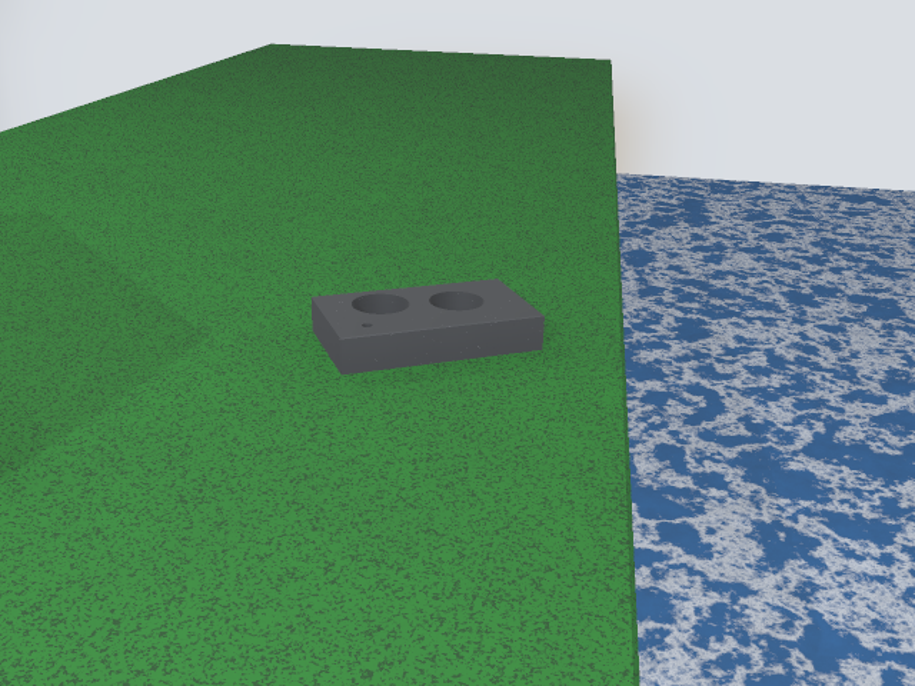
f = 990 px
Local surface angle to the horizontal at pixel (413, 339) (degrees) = 90
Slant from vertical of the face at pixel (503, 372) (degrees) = 90
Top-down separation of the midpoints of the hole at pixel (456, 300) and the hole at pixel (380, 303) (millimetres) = 38
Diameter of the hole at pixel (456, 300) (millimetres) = 27
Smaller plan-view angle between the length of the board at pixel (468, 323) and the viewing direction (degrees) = 68
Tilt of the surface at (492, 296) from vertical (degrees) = 90
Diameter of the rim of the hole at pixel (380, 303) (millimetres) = 28
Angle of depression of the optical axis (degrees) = 23
